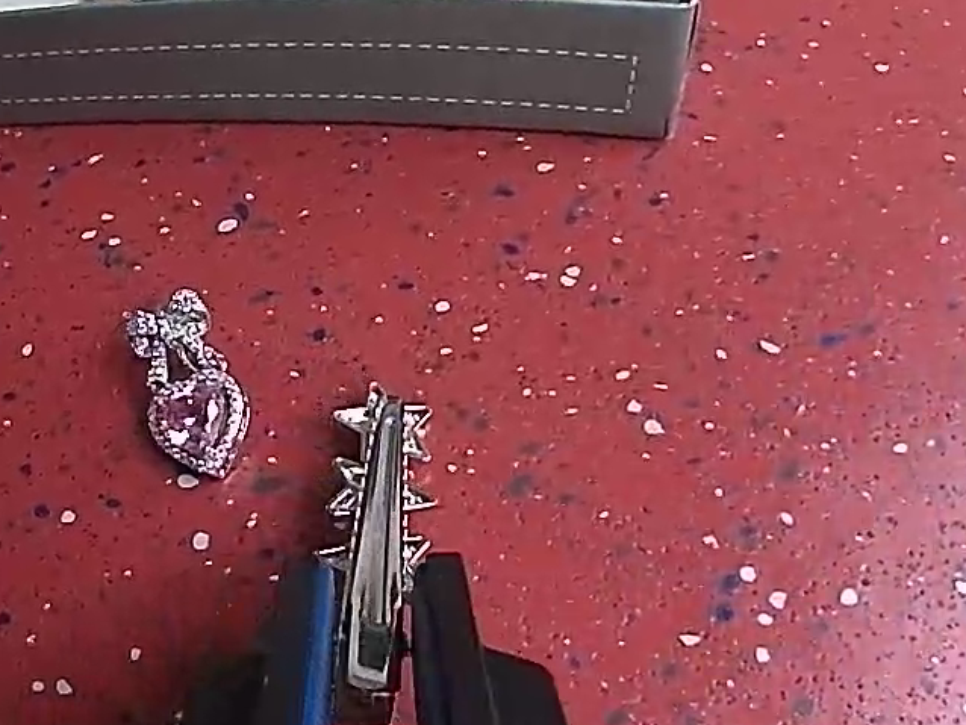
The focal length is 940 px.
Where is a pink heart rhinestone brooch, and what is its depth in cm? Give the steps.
Location: (200, 407)
Edges: (153, 311), (222, 474)
Span in the image = sqrt((222 - 153)^2 + (474 - 311)^2) = 177 px
Physical span ≈ 3.2 cm
Depth = focal length * physical span / span in the image = 940 * 3.2 / 177 = 17.0 cm
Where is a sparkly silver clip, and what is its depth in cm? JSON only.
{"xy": [376, 559], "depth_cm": 13.3}
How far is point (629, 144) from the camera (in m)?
0.20
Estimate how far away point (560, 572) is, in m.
0.15
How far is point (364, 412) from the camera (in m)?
0.16
